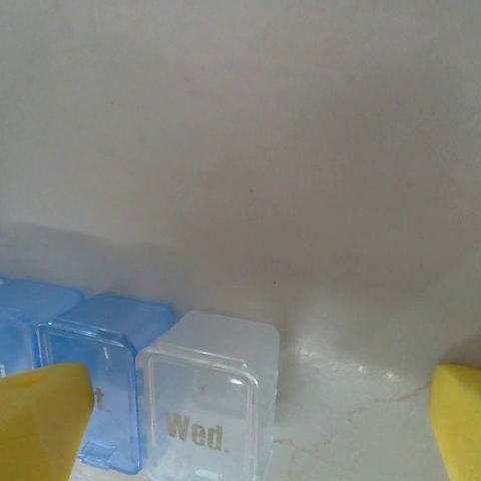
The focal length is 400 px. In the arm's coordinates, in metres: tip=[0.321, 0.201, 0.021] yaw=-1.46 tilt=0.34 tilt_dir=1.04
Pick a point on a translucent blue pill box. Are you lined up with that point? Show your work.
Translucent blue pill box: pixel (101, 335)
Spot straight below the gripper: (260, 381)
Error right in the picture ≈ -0.035 m
Error up in the picture ≈ 0.012 m
Picture right, in the arm's axes = (cos(yaw), sin(yaw)) = (cos(-1.46), sin(-1.46)) = (0.111, -0.994)
Picture up, in the arm's axes = (-sin(yaw), cos(yaw)) = (0.994, 0.111)
Move = error right × picture right + error up × picture up = -0.035 × (0.111, -0.994) + 0.012 × (0.994, 0.111) = (0.008, 0.036) m
Goal = tip + move = (0.321, 0.201) + (0.008, 0.036) = (0.329, 0.237) m
Distance to move = √(0.008² + 0.036²) = 0.037 m
Lined up (within 0.02 m)? 0.037 ≥ 0.02, so no
